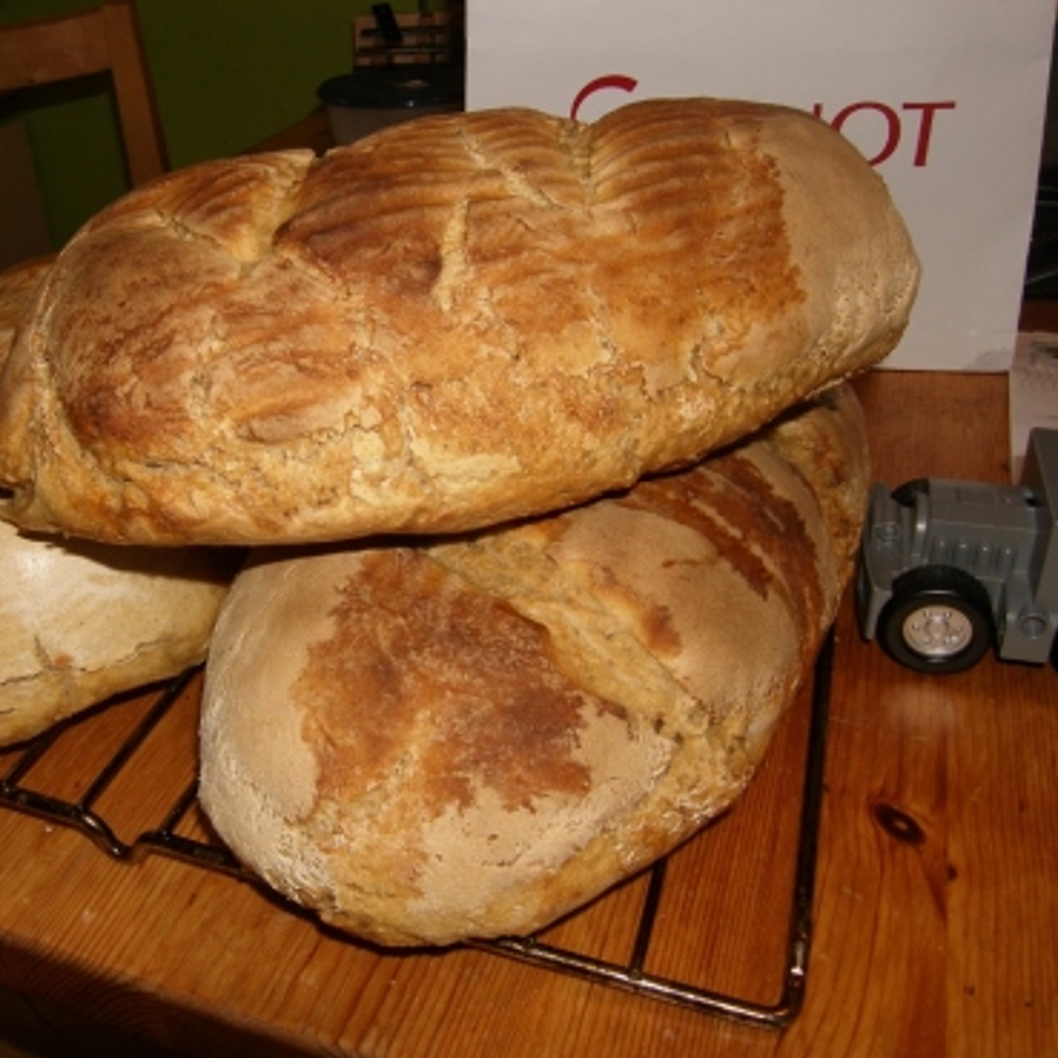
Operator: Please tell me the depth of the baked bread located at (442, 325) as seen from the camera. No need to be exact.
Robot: 461 mm
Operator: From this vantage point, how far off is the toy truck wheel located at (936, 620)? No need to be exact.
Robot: 587 mm
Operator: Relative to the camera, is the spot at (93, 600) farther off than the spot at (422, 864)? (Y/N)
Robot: Y
